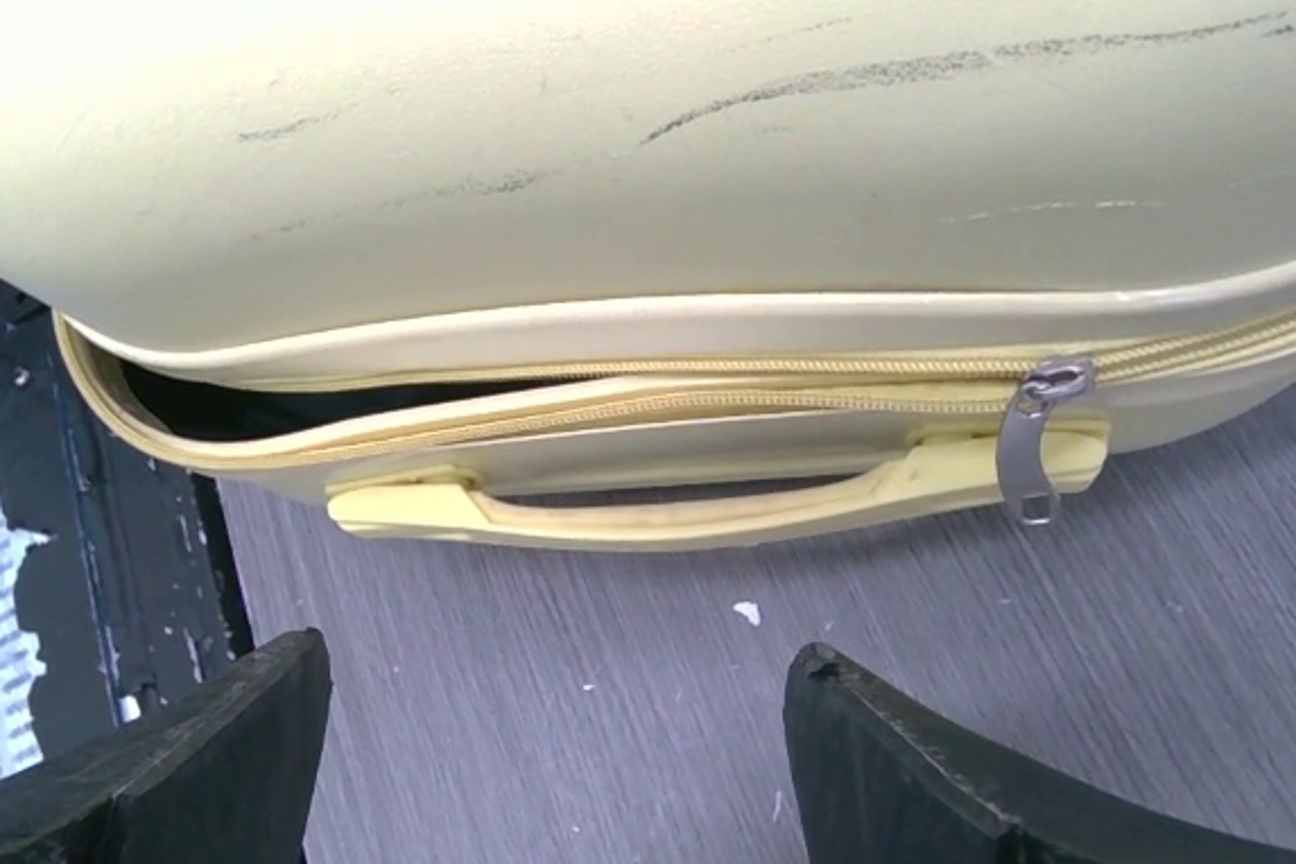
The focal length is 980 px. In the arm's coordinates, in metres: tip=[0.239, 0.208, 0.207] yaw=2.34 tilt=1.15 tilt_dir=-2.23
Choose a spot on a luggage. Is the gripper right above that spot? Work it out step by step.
Luggage: pixel (480, 249)
Where the gripper would land: (728, 742)
Gap right in the picture ≈ -0.025 m
Gap up in the picture ≈ 0.091 m
Picture right, in the arm's axes = (cos(yaw), sin(yaw)) = (cos(2.34), sin(2.34)) = (-0.696, 0.718)
Picture up, in the arm's axes = (-sin(yaw), cos(yaw)) = (-0.718, -0.696)
Move = gap right · picture right + gap up · picture up = -0.025 · (-0.696, 0.718) + 0.091 · (-0.718, -0.696) = (-0.048, -0.081) m
Target = tip + move = (0.239, 0.208) + (-0.048, -0.081) = (0.191, 0.127) m
Distance to move = √((-0.048)² + (-0.081)²) = 0.094 m
Lined up (within 0.02 m)? 0.094 ≥ 0.02, so no
